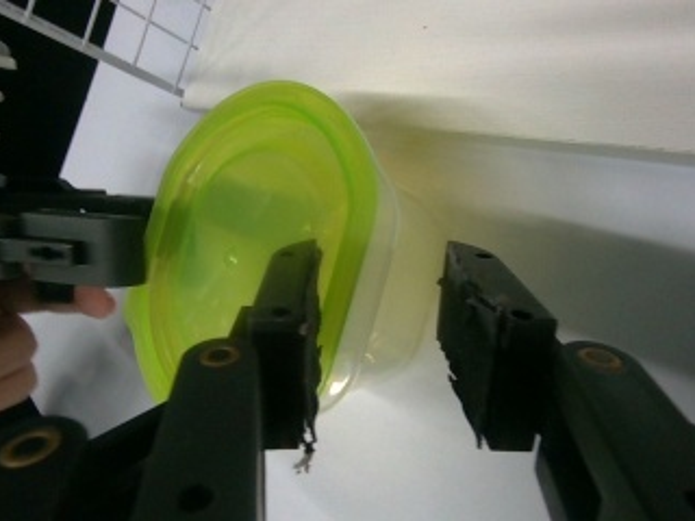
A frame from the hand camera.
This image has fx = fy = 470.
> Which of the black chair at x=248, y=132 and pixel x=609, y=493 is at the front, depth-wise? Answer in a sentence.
I can't spot any black chair.
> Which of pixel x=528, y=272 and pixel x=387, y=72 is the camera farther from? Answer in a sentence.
Ranking pixel x=528, y=272 and pixel x=387, y=72 by depth, the farther comes out as pixel x=387, y=72.
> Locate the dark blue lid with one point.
This photo doesn't show any dark blue lid.
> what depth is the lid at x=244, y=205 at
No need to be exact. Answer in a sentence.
Along the camera's viewing axis, the lid at x=244, y=205 is 0.14 metres out.
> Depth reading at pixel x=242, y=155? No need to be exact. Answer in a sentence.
The image puts pixel x=242, y=155 at a depth of 0.15 metres.
